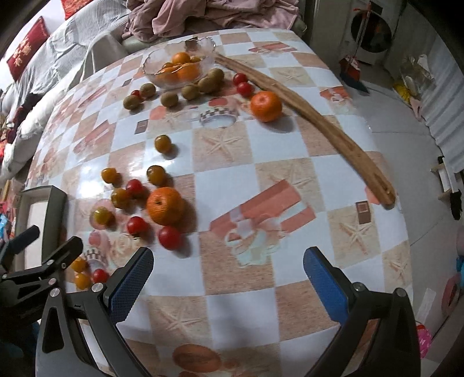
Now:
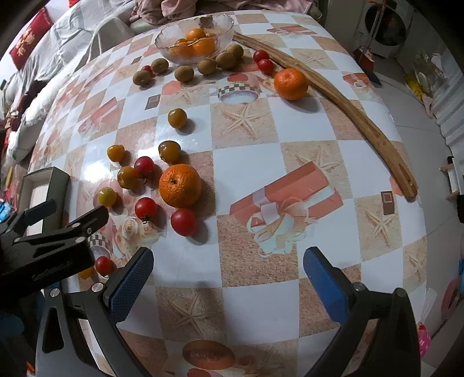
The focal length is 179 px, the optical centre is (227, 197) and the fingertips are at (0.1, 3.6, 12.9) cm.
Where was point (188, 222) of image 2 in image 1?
[173, 238]
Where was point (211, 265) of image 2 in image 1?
[194, 276]
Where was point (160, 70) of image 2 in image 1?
[148, 94]
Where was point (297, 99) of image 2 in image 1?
[273, 120]
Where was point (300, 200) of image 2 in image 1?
[272, 216]
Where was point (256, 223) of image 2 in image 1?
[233, 238]
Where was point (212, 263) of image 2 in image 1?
[195, 274]
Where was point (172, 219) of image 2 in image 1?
[159, 236]
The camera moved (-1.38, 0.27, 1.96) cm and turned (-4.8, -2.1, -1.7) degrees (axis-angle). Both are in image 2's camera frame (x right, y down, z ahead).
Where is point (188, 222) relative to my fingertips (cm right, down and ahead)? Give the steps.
Same point in image 1: (173, 238)
Lens distortion: small
With the camera's turn undone = (173, 238) rotated by (4.8, 2.1, 1.7) degrees = (180, 221)
Shift in x = 180 - 188 = -8 px, too small to triangulate
Estimated depth ≈ 13.8 cm
Right of the camera = (x - centre x) × depth / focal length = (188 - 227) × 13.8 / 179 = -3.0 cm
Down from the camera = (y - centre y) × depth / focal length = (222 - 197) × 13.8 / 179 = 1.9 cm
From the fingertips = (right, down, depth) - fingertips = (-3.0, 1.9, 13.8) - (0.1, 3.6, 12.9) = (-3.1, -1.7, 0.9) cm
Would closing now pinch that exact spot? maybe
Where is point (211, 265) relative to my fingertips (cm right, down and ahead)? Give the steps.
Same point in image 1: (194, 276)
Lens distortion: too large to triangulate
Estimated depth ≈ 14.5 cm
Right of the camera ≈ -1.4 cm
Down from the camera ≈ 5.8 cm
From the fingertips = (right, down, depth) - fingertips = (-1.4, 5.8, 14.5) - (0.1, 3.6, 12.9) = (-1.5, 2.2, 1.6) cm
Would closing now pinch that exact spot? no
